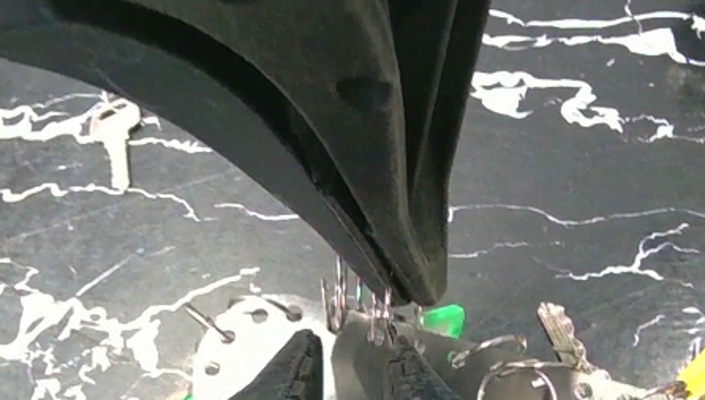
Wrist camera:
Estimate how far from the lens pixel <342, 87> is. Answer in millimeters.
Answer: 99
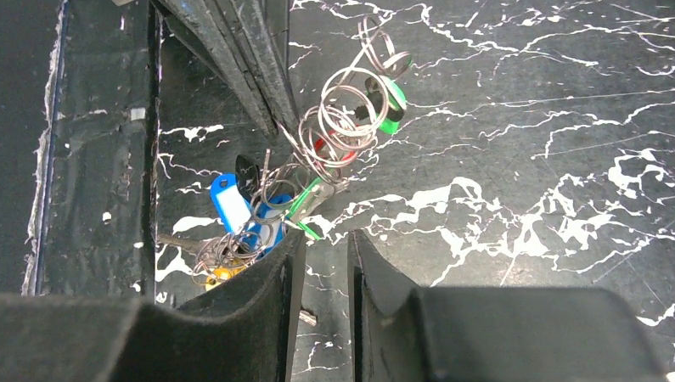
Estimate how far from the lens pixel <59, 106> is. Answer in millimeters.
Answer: 260
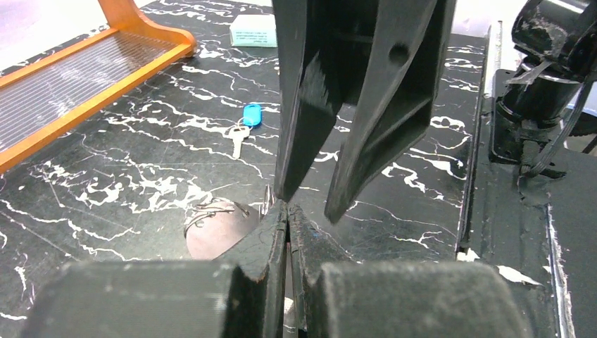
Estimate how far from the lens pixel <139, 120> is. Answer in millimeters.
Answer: 389
